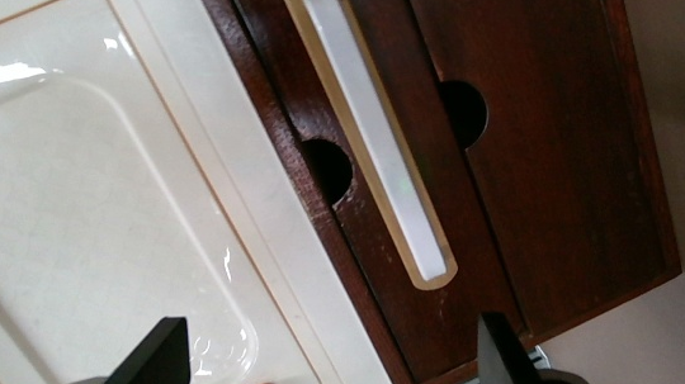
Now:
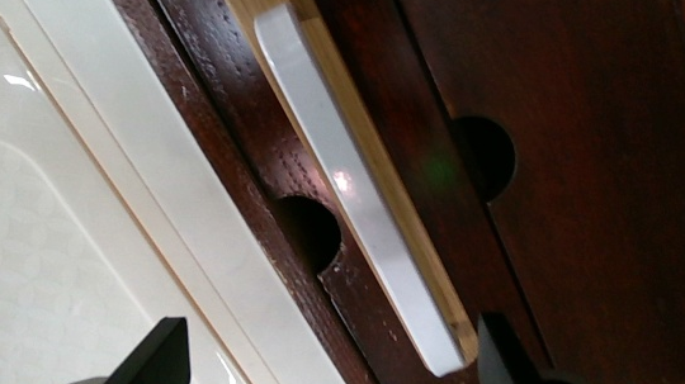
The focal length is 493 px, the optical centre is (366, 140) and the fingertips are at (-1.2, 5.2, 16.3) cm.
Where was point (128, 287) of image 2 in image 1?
[180, 211]
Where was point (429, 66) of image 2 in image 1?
[425, 41]
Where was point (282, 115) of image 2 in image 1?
[314, 74]
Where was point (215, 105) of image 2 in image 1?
[263, 63]
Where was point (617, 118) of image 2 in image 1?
[561, 87]
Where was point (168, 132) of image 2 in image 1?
[224, 83]
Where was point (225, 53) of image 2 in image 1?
[274, 23]
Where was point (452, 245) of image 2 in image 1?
[437, 183]
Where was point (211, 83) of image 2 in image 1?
[262, 45]
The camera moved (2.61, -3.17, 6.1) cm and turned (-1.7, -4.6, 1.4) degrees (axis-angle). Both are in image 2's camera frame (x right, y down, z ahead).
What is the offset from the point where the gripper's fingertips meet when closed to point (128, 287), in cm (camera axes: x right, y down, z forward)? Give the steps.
In image 1: (180, 211)
Lens distortion: small
With the camera's turn undone = (180, 211) rotated by (1.7, 4.6, -1.4) degrees = (226, 198)
Parallax in x = 226 - 128 = 98 px
Pixels from centre = 226 - 366 = -140 px
Depth = (focal length × move right - pixels from centre × move ahead) / parallax = (493 × 2.61 - (-140) × 6.1) / 98 = (1286.73 - (-854)) / 98 = 2140.73 / 98 = 21.8 cm
Right of the camera = (x - centre x) × depth / focal length = (128 - 366) × 21.8 / 493 = -10.5 cm
Down from the camera = (y - centre y) × depth / focal length = (287 - 140) × 21.8 / 493 = 6.5 cm
Offset = (right, down, depth) - fingertips = (-10.5, 6.5, 21.8) - (-1.2, 5.2, 16.3) = (-9.3, 1.3, 5.5) cm
Between the fingers? no
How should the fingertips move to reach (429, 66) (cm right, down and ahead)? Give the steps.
In image 1: (425, 41)
Lens distortion: small
With the camera's turn undone = (425, 41) rotated by (1.7, 4.6, -1.4) degrees = (463, 22)
Parallax in y = 22 - 66 = -44 px
Pixels from centre = 22 - 140 = -118 px
Depth = (focal length × move down - pixels from centre × move ahead) / parallax = (493 × (-3.17) - (-118) × 6.1) / (-44) = (-1562.81 - (-719.8)) / (-44) = -843.01 / (-44) = 19.2 cm
Right of the camera = (x - centre x) × depth / focal length = (429 - 366) × 19.2 / 493 = 2.5 cm
Down from the camera = (y - centre y) × depth / focal length = (66 - 140) × 19.2 / 493 = -2.9 cm
Offset = (right, down, depth) - fingertips = (2.5, -2.9, 19.2) - (-1.2, 5.2, 16.3) = (3.7, -8.1, 2.9) cm
Between the fingers? no
